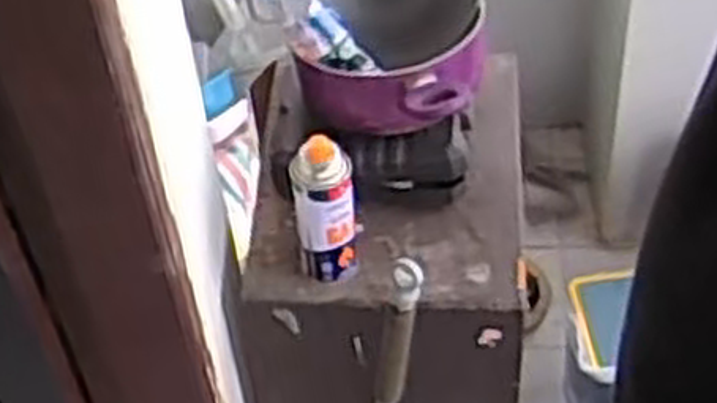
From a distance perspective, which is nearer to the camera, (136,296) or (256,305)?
(136,296)

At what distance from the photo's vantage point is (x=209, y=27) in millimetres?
2852

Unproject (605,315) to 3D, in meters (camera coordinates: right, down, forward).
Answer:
(0.493, 0.227, 2.435)

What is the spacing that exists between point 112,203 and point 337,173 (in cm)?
26.3

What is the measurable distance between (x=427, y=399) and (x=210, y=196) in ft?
4.357

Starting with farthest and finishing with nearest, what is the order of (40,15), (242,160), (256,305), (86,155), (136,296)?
1. (242,160)
2. (256,305)
3. (136,296)
4. (86,155)
5. (40,15)

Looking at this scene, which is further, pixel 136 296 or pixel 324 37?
pixel 324 37

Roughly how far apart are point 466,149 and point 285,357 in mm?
343

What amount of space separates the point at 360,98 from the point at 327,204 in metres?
0.155

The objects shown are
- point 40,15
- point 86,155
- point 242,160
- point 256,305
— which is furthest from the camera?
point 242,160

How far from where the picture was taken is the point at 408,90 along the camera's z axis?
1419mm

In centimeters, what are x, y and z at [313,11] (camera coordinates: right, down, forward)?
(-5.3, -22.3, 142.8)

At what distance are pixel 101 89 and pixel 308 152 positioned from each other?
0.980 ft

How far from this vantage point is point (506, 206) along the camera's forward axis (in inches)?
59.77

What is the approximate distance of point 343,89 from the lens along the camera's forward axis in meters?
1.439

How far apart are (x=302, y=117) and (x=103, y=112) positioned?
40.9cm

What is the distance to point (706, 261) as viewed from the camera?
346mm

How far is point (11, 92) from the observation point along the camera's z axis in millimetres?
1074

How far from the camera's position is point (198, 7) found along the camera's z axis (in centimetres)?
283.0

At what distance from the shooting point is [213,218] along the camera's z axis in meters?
2.841

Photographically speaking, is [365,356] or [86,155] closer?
[86,155]

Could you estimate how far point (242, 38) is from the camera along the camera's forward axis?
112.71 inches

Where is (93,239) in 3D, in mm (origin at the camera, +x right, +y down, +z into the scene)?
(-268, 38, 1225)
